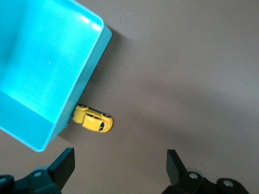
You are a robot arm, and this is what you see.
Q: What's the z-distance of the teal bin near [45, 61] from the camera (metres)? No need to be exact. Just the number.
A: 0.41
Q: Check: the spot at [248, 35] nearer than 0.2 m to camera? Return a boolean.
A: False
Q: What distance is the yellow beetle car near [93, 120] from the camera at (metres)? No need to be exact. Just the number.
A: 0.40
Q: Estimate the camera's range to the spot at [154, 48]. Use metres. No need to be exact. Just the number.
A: 0.36
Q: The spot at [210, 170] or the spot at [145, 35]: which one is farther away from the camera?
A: spot at [210, 170]
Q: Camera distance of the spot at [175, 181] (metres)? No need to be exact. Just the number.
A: 0.12
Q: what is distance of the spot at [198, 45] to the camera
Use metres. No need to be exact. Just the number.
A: 0.35
